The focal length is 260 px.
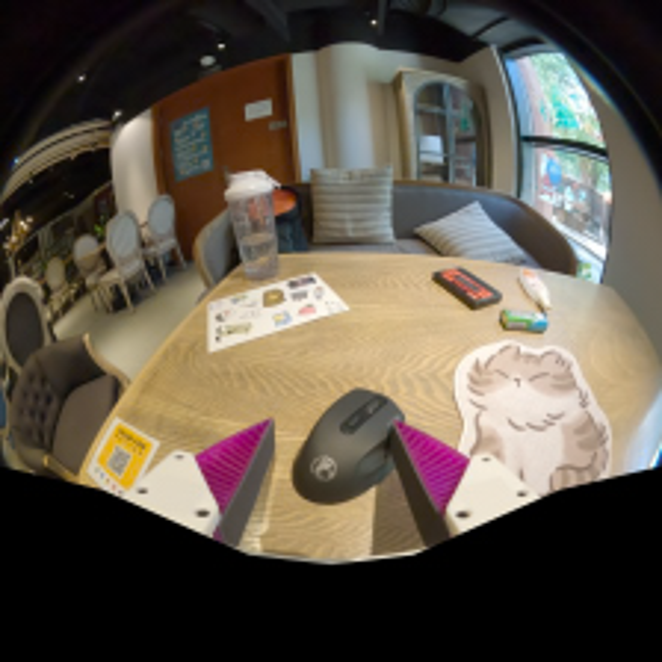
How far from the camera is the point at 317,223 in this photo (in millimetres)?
1264

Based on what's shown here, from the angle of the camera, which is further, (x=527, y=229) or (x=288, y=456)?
(x=527, y=229)

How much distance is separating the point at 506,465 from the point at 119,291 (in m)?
3.45

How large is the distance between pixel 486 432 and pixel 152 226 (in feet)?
10.53

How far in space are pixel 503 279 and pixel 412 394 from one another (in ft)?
1.27

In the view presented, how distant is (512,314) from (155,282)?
3.56 metres

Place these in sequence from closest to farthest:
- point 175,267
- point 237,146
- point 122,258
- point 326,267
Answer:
point 326,267 → point 122,258 → point 237,146 → point 175,267

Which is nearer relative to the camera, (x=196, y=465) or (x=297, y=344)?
(x=196, y=465)

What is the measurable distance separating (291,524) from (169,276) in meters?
3.42

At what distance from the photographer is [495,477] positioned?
77 mm

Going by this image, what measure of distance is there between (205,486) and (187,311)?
7.449 ft

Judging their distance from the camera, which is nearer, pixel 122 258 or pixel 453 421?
pixel 453 421

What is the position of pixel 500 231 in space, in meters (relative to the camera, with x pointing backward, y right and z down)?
(-1.070, 0.890, -0.515)

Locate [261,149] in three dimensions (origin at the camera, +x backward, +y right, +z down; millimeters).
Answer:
(-2221, -760, -1961)

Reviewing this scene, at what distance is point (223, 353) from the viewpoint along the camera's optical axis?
1.097 ft

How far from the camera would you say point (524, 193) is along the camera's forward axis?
1402 millimetres

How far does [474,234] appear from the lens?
3.447 feet

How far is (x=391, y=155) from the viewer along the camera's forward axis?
2.08m

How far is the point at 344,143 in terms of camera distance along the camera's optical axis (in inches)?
80.12

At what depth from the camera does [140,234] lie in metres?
2.01

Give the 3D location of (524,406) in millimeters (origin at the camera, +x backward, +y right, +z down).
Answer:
(-216, 214, 85)

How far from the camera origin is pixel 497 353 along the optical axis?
0.29 metres

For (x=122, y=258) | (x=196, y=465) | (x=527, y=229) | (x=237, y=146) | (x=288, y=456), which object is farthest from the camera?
(x=237, y=146)
